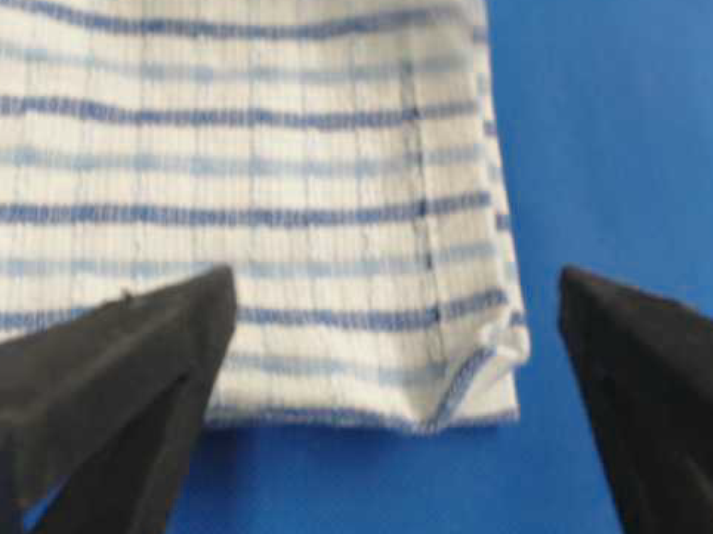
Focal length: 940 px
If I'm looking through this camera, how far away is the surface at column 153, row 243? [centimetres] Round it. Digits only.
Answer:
22
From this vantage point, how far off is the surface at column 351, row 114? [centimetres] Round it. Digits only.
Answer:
24
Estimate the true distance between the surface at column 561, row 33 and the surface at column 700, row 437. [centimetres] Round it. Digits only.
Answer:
19
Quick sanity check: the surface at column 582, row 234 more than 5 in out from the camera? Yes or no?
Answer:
yes
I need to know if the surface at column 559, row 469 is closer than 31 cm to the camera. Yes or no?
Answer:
yes
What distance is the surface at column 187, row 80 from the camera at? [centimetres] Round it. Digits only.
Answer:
24
